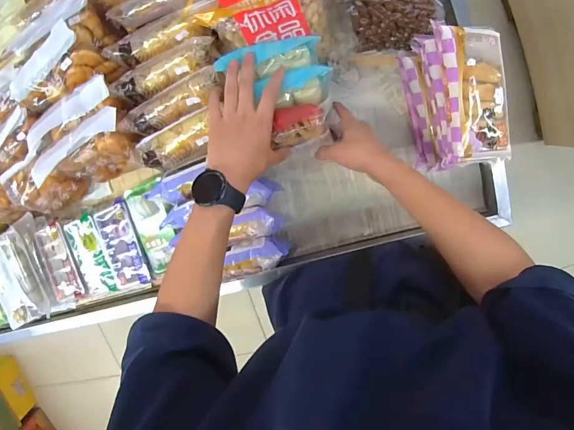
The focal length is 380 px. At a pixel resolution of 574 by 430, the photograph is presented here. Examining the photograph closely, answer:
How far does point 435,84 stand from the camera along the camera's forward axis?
1.589 ft

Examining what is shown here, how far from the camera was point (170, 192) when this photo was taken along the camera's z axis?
584 millimetres

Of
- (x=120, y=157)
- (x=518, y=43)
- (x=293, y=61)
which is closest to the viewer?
(x=293, y=61)

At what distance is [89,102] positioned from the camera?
52.5cm

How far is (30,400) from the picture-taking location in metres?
1.807

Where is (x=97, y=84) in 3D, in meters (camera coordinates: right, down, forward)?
(-0.294, -0.206, 0.514)

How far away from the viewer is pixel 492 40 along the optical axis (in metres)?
0.434

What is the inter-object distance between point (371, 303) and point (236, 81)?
0.332 meters

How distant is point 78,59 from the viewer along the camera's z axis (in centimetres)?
52.1

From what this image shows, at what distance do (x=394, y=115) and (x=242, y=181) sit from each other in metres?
0.316

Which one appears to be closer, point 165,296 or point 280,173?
point 165,296

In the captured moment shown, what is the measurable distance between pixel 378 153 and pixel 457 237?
158 millimetres

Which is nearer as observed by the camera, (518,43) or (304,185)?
(304,185)

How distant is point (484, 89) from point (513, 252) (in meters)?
0.239

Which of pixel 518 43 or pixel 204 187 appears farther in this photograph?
pixel 518 43

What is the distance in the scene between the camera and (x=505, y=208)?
0.575m

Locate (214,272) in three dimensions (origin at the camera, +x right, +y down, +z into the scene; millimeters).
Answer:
(-83, 65, 432)

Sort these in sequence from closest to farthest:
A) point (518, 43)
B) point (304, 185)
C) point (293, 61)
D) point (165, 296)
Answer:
point (165, 296) → point (293, 61) → point (304, 185) → point (518, 43)

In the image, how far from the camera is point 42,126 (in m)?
0.529

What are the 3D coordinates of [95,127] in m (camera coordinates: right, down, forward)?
(-0.272, -0.129, 0.485)

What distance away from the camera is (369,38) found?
0.568m

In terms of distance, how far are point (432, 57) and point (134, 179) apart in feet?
1.821

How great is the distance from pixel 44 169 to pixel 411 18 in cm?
61.2
